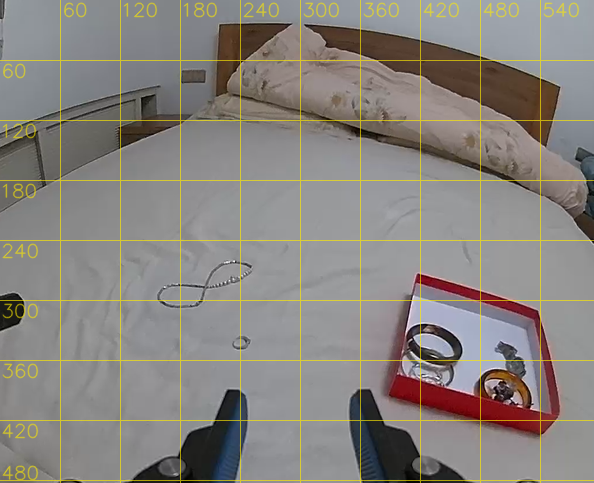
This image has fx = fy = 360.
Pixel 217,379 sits 353 millimetres from the camera.
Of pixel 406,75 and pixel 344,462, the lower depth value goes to pixel 344,462.
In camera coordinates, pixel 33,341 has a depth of 361 millimetres.
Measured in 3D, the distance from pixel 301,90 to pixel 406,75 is 527 millimetres.
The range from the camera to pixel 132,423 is 290 millimetres.
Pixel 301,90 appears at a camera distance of 1470 millimetres.
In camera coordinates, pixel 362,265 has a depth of 577 millimetres.
